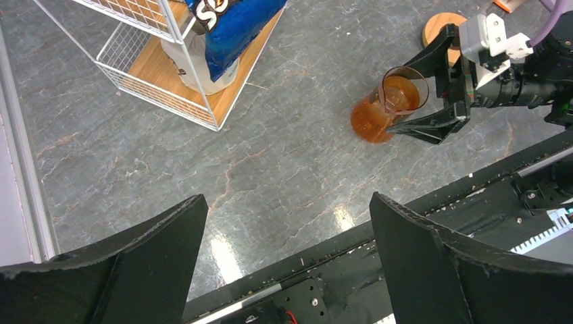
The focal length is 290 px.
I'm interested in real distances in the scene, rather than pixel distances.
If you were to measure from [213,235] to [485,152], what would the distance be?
20.60 inches

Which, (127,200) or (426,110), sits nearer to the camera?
(127,200)

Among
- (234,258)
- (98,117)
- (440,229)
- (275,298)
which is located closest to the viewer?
(440,229)

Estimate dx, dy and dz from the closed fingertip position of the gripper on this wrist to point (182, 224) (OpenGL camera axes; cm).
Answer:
(-4.1, -0.6, 3.5)

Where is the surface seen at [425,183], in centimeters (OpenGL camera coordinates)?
(24.3, -3.8, -52.7)

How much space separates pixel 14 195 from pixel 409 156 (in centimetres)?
66.3

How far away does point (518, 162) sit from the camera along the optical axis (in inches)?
22.15

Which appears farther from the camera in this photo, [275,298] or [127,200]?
[127,200]

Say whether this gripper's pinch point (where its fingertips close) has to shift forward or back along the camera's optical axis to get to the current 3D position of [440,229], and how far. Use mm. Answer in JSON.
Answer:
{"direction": "back", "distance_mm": 53}

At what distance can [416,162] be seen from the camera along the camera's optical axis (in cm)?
53.6

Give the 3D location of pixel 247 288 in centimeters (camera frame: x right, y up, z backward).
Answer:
(-6.9, -20.0, -46.1)

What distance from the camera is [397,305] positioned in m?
0.112

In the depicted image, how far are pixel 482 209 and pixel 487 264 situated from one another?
55.5 cm

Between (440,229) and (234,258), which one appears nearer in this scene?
(440,229)

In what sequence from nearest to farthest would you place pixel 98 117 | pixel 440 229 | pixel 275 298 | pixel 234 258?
pixel 440 229 → pixel 275 298 → pixel 234 258 → pixel 98 117

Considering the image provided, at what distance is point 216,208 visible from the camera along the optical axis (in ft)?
1.576

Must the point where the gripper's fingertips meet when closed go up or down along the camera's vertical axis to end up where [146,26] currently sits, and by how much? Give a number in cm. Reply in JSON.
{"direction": "up", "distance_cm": 15.5}

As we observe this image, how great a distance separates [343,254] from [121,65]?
1.649 feet

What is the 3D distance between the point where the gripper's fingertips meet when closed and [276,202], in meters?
0.348

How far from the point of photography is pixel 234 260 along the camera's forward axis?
1.521 ft

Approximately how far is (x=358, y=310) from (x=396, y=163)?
25.7 cm

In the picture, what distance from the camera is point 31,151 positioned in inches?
18.75

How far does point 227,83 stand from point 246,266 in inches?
12.22

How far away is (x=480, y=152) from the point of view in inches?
21.79

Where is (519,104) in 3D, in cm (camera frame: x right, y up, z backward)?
(29.8, 7.6, -37.8)

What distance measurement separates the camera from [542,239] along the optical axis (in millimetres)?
518

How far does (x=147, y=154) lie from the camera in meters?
0.492
